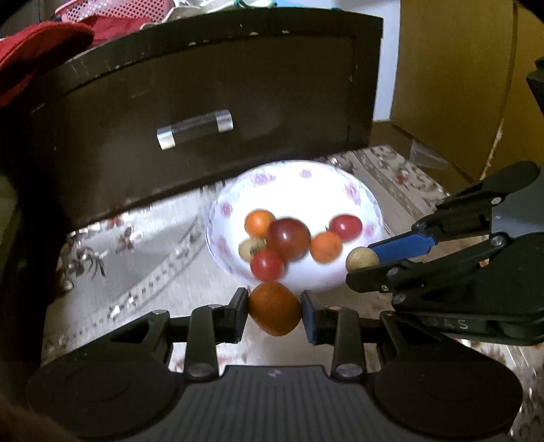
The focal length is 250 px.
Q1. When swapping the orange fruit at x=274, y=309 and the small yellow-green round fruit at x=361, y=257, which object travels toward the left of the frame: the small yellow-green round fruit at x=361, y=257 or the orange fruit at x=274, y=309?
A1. The small yellow-green round fruit.

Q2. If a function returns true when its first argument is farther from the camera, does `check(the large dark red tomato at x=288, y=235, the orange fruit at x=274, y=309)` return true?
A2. Yes.

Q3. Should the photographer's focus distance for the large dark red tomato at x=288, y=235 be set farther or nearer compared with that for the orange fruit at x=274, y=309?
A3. Farther.

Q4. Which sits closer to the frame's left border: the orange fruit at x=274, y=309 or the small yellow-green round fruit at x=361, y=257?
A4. The orange fruit.

